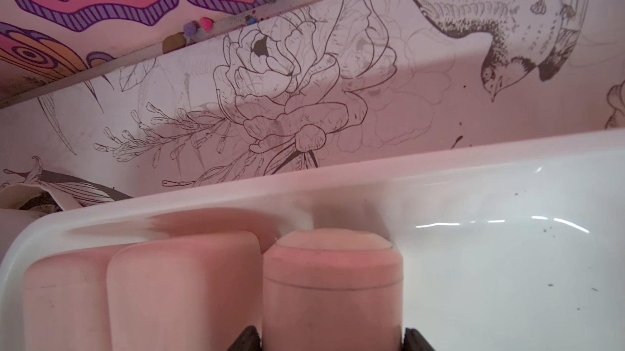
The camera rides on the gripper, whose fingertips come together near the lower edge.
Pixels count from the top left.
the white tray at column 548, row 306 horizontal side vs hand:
Right
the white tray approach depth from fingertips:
1 inch
